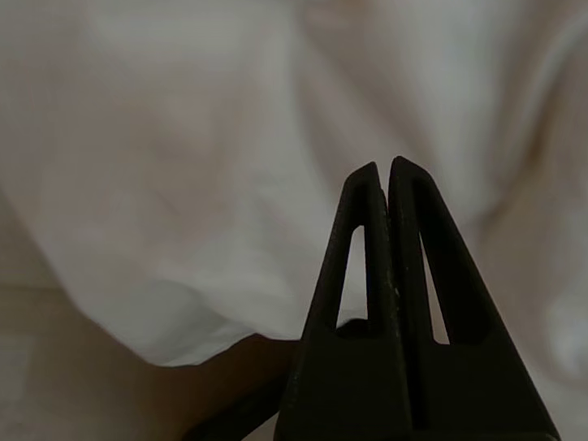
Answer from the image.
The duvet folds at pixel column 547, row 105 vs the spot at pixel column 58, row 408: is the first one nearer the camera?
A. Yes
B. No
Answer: A. Yes
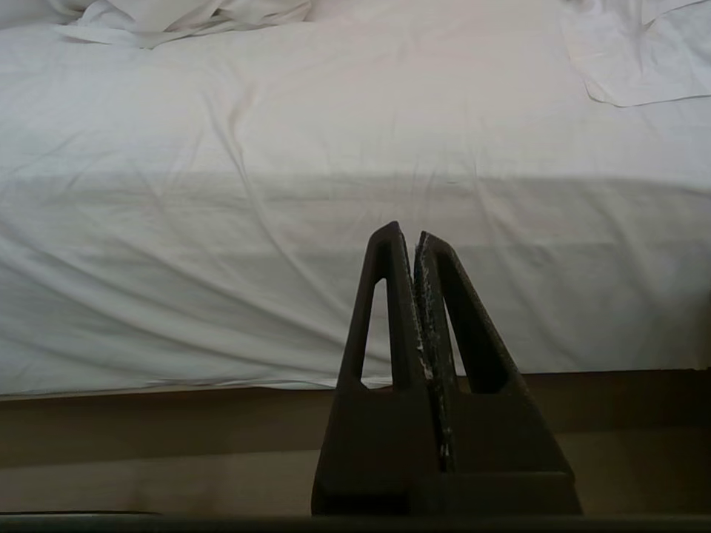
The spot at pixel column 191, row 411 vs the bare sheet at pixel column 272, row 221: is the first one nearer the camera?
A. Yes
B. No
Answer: B. No
